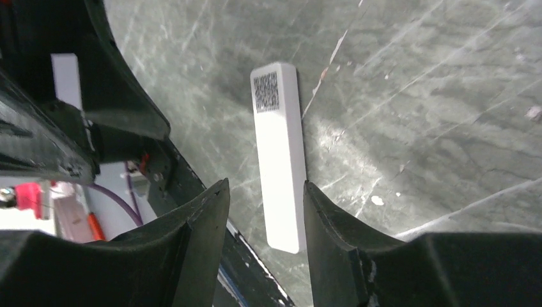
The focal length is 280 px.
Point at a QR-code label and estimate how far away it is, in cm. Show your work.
Position in the image: (266, 86)
Endpoints: (265, 75), (267, 110)
Apparent size = √((267 − 265)² + (110 − 75)²) = 35 px
Physical size ≈ 2.8 cm
Depth = focal length × physical size ÷ apparent size = 280 × 2.8 ÷ 35 = 22.4 cm
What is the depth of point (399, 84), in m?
0.172
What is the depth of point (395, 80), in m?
0.173
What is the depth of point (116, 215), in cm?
56.1
